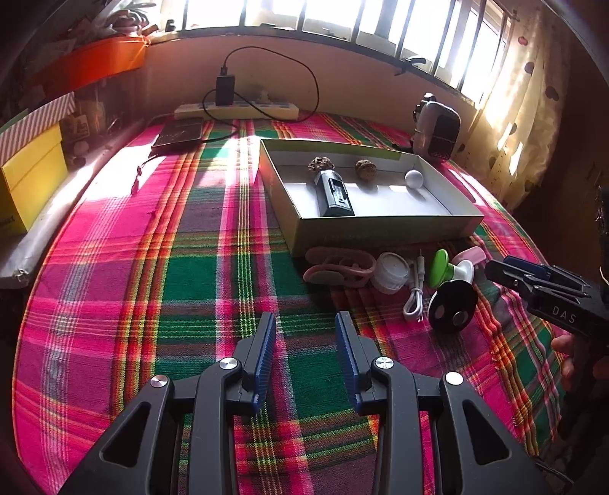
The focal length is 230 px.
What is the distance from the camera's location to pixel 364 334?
13.9 centimetres

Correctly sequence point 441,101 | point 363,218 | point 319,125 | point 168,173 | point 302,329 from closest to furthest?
point 302,329, point 363,218, point 168,173, point 319,125, point 441,101

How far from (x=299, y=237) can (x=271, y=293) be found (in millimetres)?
40

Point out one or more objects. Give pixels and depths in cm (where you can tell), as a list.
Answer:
- pink strap (339, 269): 15.0 cm
- white ball (414, 178): 27.9 cm
- white cable (415, 293)
- shallow green-sided cardboard box (381, 230): 17.4 cm
- green-and-white stand (449, 267): 15.7 cm
- charger (225, 91): 36.1 cm

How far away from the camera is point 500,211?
35.7 cm

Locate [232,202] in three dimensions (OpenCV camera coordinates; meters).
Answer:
(-0.066, -0.052, 0.205)

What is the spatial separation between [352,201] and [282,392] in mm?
191

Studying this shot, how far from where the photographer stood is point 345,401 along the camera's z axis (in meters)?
0.110

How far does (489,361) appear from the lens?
13.2cm

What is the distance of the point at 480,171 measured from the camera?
648 mm

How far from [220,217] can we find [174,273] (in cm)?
6.6

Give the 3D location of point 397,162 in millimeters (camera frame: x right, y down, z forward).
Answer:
(136, -141, 305)

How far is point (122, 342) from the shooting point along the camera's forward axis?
10.3 centimetres

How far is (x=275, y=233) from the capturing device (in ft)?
0.606

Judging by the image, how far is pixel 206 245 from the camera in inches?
6.53

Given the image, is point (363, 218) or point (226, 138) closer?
point (363, 218)

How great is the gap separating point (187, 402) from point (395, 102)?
2.451ft

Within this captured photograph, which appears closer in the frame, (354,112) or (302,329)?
(302,329)
